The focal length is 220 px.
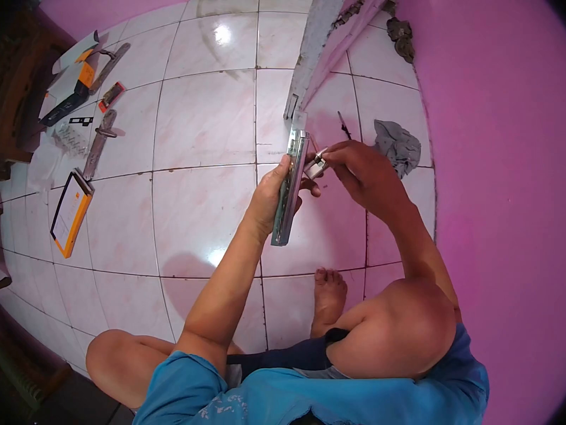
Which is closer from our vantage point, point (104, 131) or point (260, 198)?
point (260, 198)

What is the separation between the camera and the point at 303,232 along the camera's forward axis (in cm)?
58.1

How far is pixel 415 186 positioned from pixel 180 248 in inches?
27.93

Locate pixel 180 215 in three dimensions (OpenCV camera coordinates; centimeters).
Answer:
(-27.6, 0.8, 53.8)

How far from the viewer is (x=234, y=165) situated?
21.78 inches

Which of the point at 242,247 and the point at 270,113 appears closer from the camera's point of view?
the point at 242,247

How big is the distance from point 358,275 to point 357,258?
5.2 centimetres

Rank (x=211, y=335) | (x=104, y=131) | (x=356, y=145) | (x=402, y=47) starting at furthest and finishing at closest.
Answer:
(x=402, y=47) → (x=104, y=131) → (x=211, y=335) → (x=356, y=145)

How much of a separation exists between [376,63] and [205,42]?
0.596 meters

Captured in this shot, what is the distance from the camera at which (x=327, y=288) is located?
55.7cm

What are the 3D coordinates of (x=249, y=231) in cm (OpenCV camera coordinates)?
(-5.5, 3.1, 35.5)

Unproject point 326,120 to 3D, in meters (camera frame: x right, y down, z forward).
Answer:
(0.121, -0.258, 0.564)

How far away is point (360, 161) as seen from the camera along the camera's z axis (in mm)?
253

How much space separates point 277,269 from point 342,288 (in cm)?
18.9

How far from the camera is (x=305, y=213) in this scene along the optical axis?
57.9 centimetres

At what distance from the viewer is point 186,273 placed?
55.3 cm

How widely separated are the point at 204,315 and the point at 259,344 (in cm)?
37.3

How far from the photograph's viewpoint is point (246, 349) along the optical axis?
58.8 centimetres

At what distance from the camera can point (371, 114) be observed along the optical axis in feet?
1.906

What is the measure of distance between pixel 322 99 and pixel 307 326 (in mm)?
667

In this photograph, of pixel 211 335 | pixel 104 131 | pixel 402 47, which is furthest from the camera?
pixel 402 47

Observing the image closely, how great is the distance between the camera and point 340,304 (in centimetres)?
55.4

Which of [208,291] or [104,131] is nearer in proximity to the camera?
[208,291]
